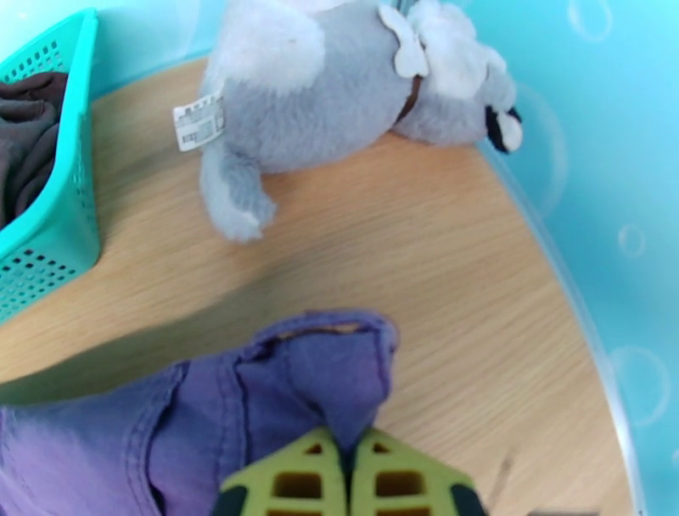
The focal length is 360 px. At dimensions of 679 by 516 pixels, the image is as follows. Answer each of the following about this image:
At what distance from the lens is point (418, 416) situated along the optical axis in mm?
192

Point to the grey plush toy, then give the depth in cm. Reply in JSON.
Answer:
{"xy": [339, 93], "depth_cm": 17.6}

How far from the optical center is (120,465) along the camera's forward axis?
0.12 meters

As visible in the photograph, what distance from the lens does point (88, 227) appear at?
17.7 cm

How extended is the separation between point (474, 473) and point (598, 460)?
0.12 m

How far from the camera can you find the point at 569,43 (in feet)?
0.68

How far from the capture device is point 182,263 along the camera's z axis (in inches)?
8.21

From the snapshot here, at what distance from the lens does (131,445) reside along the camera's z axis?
0.12 m

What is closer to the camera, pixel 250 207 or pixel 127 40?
pixel 250 207

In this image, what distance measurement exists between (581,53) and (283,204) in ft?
0.91

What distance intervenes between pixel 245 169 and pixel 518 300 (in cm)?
19.7

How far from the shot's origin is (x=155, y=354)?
185 millimetres

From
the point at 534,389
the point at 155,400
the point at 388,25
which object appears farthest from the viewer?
the point at 534,389

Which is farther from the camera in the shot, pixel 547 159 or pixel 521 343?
pixel 547 159

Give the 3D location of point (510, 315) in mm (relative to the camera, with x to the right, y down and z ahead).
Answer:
(111, 33, 225)

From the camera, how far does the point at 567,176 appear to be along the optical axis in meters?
0.28

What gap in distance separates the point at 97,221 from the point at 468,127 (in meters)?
0.28

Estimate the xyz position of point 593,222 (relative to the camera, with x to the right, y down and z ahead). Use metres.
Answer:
(0.223, -0.041, 0.263)
